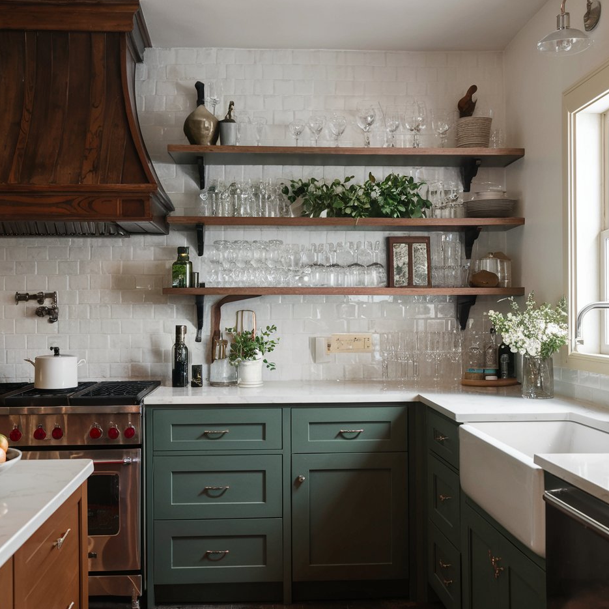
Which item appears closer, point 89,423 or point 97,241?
point 89,423

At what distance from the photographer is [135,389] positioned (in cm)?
302

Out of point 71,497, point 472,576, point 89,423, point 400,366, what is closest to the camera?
point 71,497

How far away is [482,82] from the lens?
11.9 feet

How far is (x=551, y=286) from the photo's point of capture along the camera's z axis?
3031 millimetres

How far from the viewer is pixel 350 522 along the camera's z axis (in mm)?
2871

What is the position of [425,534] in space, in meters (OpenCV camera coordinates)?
(0.56, 1.07, 2.84)

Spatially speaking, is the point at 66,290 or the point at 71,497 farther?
the point at 66,290

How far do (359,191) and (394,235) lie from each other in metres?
0.32

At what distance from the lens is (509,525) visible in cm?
181

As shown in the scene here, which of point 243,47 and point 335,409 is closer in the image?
point 335,409

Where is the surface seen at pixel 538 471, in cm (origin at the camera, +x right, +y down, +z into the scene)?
(63, 45, 165)

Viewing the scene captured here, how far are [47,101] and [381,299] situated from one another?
2064mm

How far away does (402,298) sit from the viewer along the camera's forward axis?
3.56m

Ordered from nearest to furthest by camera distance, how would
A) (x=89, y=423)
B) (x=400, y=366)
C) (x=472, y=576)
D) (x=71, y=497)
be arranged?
(x=71, y=497) → (x=472, y=576) → (x=89, y=423) → (x=400, y=366)

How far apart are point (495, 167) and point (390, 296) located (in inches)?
38.2

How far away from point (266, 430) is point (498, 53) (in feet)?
8.43

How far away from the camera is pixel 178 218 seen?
320 centimetres

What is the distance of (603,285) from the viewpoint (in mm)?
2759

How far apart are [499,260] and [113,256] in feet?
7.10

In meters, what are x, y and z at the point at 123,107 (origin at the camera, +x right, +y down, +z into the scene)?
(-0.92, -1.00, 3.09)

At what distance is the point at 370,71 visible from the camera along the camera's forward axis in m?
3.58

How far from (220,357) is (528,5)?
240cm
